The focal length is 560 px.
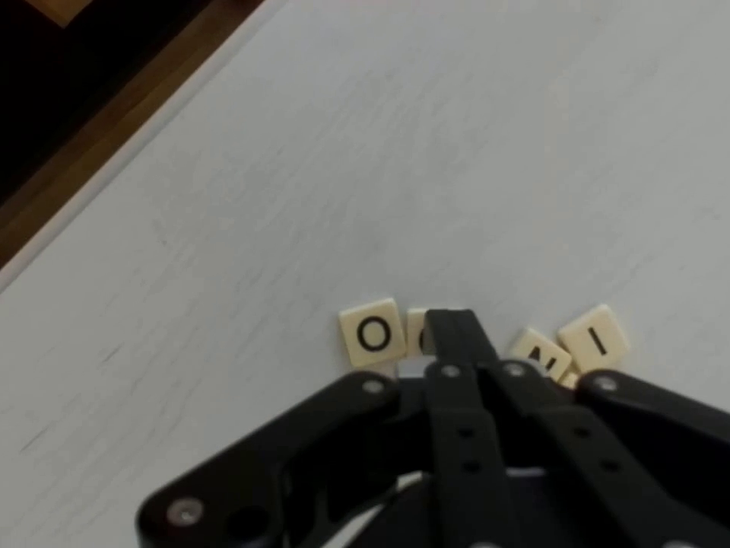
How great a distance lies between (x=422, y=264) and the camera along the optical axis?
0.182m

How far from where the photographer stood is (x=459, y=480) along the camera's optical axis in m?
0.085

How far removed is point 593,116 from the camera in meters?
0.182

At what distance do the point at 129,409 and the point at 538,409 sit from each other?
131 millimetres

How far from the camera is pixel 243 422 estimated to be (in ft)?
0.597

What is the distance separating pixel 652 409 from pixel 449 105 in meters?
0.107

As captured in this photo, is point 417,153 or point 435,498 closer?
point 435,498

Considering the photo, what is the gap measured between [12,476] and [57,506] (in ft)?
0.056

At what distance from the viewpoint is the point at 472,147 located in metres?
0.179

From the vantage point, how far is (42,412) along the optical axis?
0.174 metres

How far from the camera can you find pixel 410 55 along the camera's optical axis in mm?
173

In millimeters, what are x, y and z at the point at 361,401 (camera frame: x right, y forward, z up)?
(-1, 114, -26)

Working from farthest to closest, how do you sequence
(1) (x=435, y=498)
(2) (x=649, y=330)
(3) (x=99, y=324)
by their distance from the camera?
1. (2) (x=649, y=330)
2. (3) (x=99, y=324)
3. (1) (x=435, y=498)

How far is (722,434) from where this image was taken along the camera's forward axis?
10.4 cm

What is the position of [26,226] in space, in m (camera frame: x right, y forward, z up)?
(-0.449, 0.733, 0.063)

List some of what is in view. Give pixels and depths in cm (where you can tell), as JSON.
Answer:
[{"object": "half-covered tile", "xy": [415, 333]}, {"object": "white tabletop", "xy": [229, 251], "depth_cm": 17.5}]

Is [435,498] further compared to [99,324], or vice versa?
[99,324]

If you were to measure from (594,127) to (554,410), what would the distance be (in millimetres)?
113
